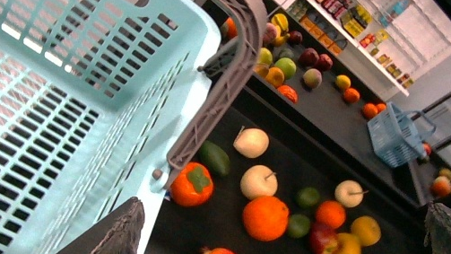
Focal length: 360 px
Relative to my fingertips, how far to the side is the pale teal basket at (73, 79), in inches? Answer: Best guess: 9.2in to the left.
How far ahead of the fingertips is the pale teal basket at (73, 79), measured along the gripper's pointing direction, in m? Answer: About 0.351m.
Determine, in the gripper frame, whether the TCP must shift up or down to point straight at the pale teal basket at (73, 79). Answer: Move the gripper down.
